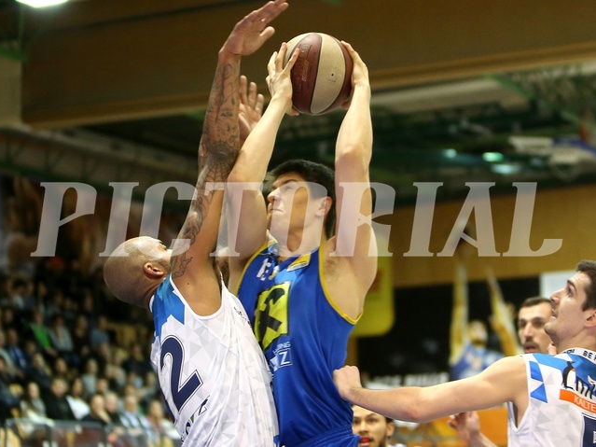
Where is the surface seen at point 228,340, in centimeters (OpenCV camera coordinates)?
(-30, 50, 378)

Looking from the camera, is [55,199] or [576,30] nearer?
[576,30]

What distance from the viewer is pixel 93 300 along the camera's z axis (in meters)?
18.7

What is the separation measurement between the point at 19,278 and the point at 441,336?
394 inches

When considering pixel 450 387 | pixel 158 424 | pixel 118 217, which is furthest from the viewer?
pixel 118 217

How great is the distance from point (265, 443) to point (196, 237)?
938 millimetres

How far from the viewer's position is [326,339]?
4008 millimetres

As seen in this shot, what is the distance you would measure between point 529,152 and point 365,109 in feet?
48.4

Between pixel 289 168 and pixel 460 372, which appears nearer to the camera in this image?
pixel 289 168

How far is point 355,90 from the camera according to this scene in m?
4.14

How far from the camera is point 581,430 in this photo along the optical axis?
3.74 metres

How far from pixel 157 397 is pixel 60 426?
8.27 metres

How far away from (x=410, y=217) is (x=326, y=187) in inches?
713

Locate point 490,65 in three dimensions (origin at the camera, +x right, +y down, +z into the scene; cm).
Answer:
(217, -178, 994)

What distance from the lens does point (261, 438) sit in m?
3.77

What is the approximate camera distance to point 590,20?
30.7 ft

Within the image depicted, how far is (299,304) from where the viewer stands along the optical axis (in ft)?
13.2

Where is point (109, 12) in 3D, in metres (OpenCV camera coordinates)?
(-2.48, -2.77, 11.57)

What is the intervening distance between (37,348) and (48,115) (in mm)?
5866

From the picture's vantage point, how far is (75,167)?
19.0 m

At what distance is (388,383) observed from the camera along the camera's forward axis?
21606 mm

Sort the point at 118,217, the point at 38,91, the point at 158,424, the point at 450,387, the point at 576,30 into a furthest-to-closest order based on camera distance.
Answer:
1. the point at 118,217
2. the point at 158,424
3. the point at 38,91
4. the point at 576,30
5. the point at 450,387

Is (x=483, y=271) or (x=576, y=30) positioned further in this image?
(x=483, y=271)
